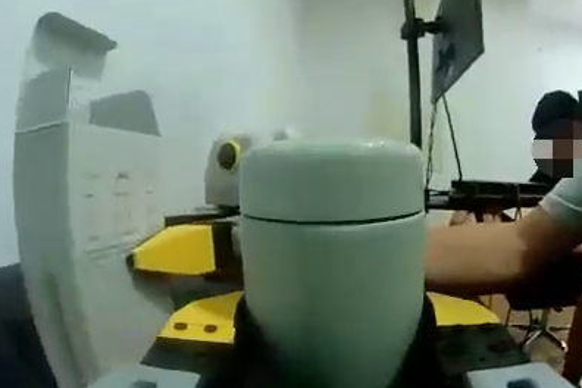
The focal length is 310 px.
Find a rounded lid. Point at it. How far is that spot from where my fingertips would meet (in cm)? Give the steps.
Where the fingertips would meet: at (319, 279), depth ≈ 12.4 cm
Rounded lid: at (296, 180), depth ≈ 7.3 cm
Ahead = object depth − fingertip depth = 7.3 − 12.4 = -5.1 cm
Right of the fingertips ≈ -0.4 cm
Down from the fingertips ≈ -4.6 cm
Total distance = √(ahead² + right² + down²) = √((-5.1)² + (-0.4)² + (-4.6)²) = 6.9 cm
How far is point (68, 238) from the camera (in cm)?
9.0
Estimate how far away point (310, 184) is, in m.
0.072
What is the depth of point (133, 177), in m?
0.129
